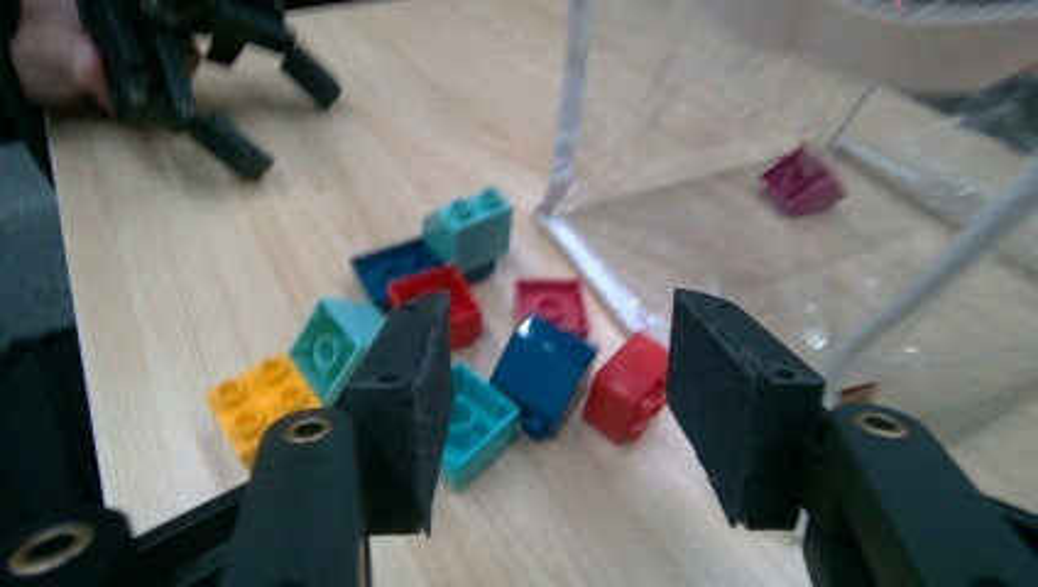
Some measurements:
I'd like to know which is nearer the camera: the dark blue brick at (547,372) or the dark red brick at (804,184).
the dark blue brick

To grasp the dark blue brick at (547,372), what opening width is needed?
1.3 in

